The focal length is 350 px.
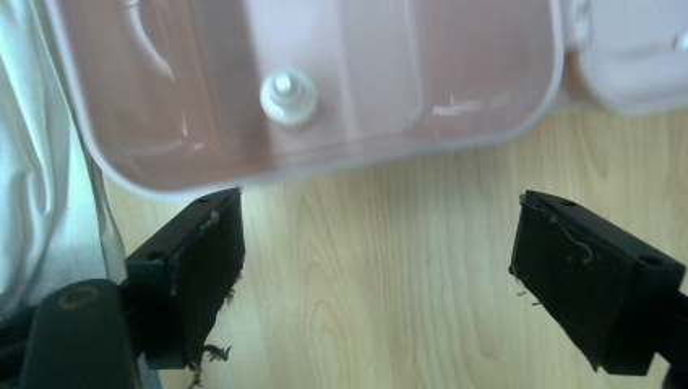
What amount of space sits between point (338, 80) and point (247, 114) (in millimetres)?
64

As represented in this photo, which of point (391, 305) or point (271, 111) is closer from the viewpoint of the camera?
point (271, 111)

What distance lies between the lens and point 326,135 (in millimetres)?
239

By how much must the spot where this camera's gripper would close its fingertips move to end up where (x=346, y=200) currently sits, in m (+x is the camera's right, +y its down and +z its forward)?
(-0.007, -0.002, 0.137)

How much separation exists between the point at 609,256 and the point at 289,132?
0.650ft

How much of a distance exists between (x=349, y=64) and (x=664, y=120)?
235 mm

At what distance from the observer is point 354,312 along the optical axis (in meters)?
0.26

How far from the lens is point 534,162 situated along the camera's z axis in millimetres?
255

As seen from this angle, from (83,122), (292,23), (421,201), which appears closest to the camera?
(83,122)

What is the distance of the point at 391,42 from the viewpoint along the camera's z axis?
0.763 feet

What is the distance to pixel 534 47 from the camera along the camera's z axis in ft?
0.43

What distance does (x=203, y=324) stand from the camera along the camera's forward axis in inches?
2.99

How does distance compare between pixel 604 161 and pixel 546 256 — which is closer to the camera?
pixel 546 256

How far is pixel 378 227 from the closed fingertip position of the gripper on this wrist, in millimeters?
144

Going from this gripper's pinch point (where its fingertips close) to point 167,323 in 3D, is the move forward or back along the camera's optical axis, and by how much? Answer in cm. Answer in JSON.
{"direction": "back", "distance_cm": 4.6}

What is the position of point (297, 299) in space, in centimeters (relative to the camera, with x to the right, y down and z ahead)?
(-3.3, 7.7, 25.7)

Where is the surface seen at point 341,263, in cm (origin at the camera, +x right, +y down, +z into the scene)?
(-0.1, 5.0, 25.6)

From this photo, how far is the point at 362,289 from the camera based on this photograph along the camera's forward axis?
0.26 meters

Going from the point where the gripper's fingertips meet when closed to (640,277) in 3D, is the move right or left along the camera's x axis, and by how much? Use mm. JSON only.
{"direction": "right", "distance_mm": 44}

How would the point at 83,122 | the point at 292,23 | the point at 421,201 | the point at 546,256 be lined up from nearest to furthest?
the point at 546,256 → the point at 83,122 → the point at 292,23 → the point at 421,201

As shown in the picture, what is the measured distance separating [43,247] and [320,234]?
0.677ft

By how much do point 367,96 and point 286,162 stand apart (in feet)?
0.23

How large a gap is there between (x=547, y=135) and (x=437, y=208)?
0.10 metres

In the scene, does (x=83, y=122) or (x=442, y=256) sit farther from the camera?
(x=442, y=256)

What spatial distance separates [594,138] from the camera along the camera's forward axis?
0.838ft

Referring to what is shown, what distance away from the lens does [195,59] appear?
0.735 ft

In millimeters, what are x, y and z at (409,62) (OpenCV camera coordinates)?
(44, -88, 235)
